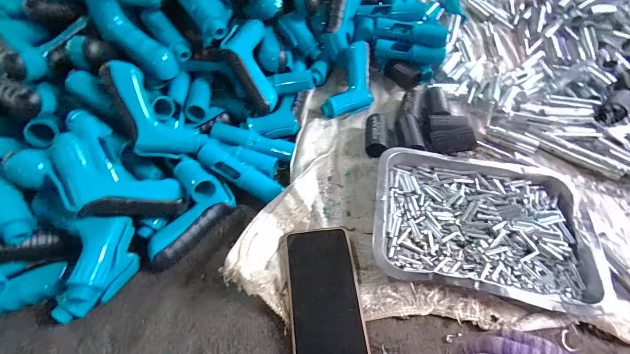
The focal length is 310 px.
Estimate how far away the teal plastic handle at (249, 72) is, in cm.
45.7
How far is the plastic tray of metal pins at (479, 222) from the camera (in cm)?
38.0
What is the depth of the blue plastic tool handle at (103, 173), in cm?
34.7
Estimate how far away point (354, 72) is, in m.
0.492
